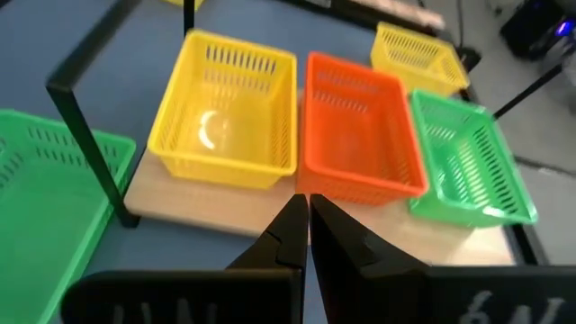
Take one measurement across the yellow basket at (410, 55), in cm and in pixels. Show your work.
Physical span ~ 16.2 cm
Edge pixels: (372, 49), (467, 78)
Apparent span = sqrt((467 - 372)**2 + (78 - 49)**2) = 99 px
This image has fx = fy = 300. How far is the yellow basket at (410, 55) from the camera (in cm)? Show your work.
Depth = focal length * physical span / apparent span = 300 * 16.2 / 99 = 49.1 cm
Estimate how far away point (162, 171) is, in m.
0.258
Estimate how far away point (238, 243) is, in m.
0.283
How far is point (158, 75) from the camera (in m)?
0.374
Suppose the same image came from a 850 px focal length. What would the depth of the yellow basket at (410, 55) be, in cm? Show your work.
Depth = focal length * physical span / apparent span = 850 * 16.2 / 99 = 139.1 cm
